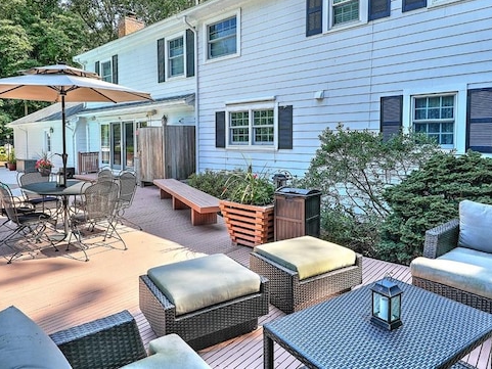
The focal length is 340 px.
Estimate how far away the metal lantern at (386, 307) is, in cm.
195.8
